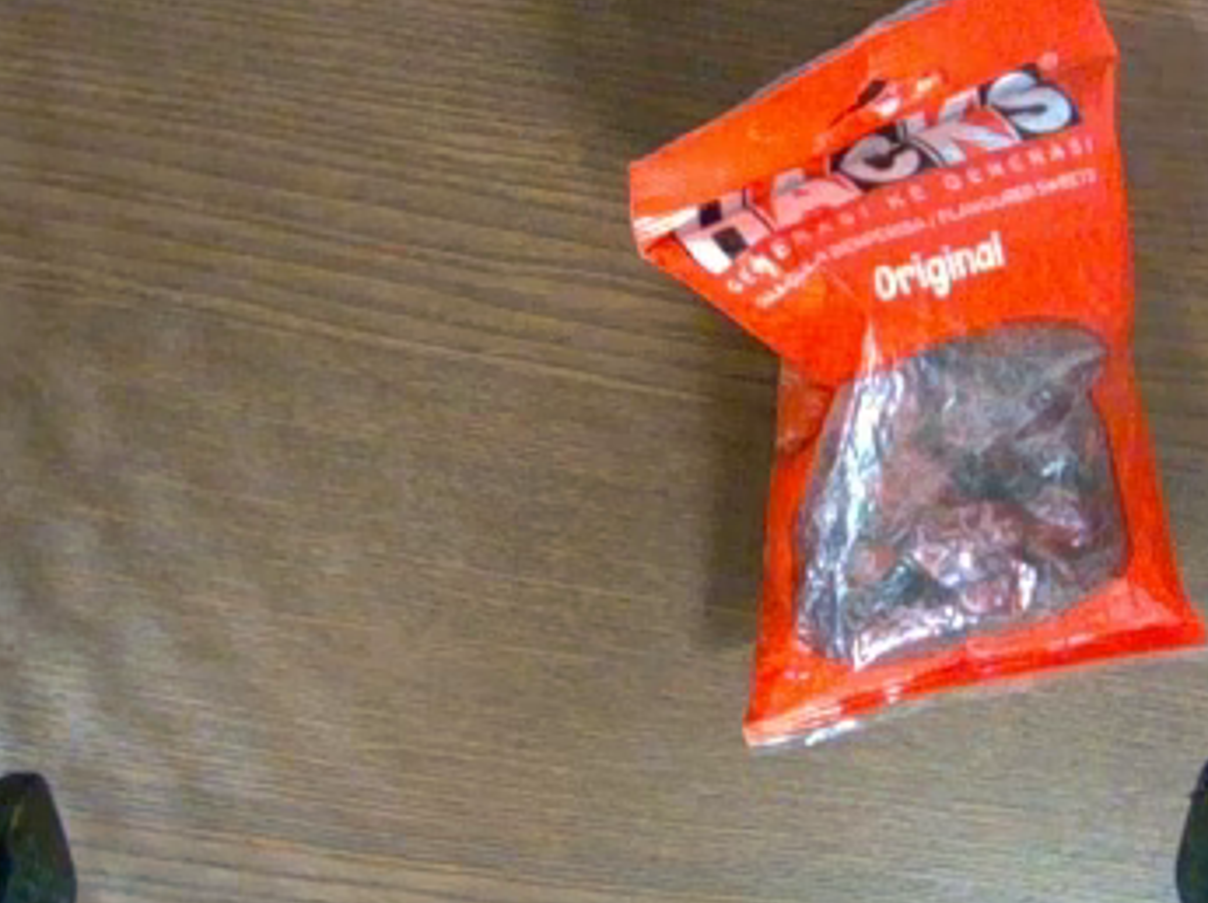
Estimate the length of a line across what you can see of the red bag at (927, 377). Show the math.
Real size ≈ 14.3 cm
Opposite edges: (853, 44), (995, 680)
Size in the image = √((995 − 853)² + (680 − 44)²) = 652 px
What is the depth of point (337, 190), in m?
0.284
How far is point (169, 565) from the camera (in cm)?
29.8
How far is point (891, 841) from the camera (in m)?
0.294
